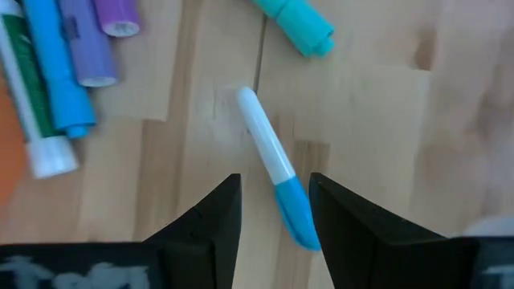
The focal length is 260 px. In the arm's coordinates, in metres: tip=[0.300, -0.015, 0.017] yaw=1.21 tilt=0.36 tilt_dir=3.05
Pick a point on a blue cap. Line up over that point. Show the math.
Blue cap: at (297, 211)
Where the gripper would land: (280, 180)
Offset right in the image ~ 0.008 m
Offset up in the image ~ -0.016 m
Image right, in the arm's axes = (cos(yaw), sin(yaw)) = (cos(1.21), sin(1.21)) = (0.353, 0.936)
Image up, in the arm's axes = (-sin(yaw), cos(yaw)) = (-0.936, 0.353)
Move = offset right * image right + offset up * image up = 0.008 * (0.353, 0.936) + (-0.016) * (-0.936, 0.353) = (0.018, 0.002) m
Goal = tip + move = (0.300, -0.015) + (0.018, 0.002) = (0.318, -0.013) m
Distance to move = sqrt(0.018**2 + 0.002**2) = 0.018 m
Lined up before moving (within 0.02 m)? 0.018 < 0.02, so yes
